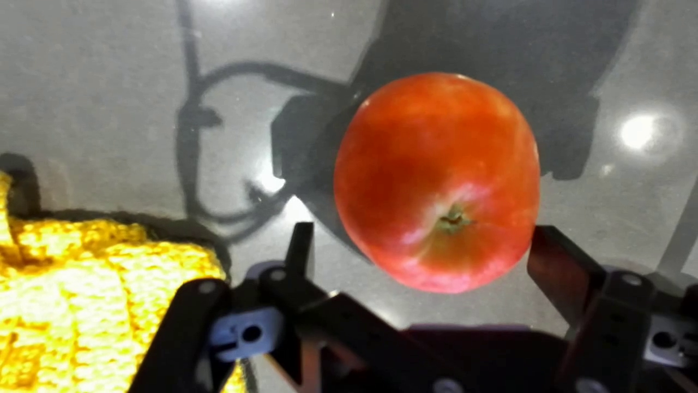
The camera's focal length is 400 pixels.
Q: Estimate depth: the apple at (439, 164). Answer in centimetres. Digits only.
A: 12.6
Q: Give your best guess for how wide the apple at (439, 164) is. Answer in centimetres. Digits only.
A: 7.3
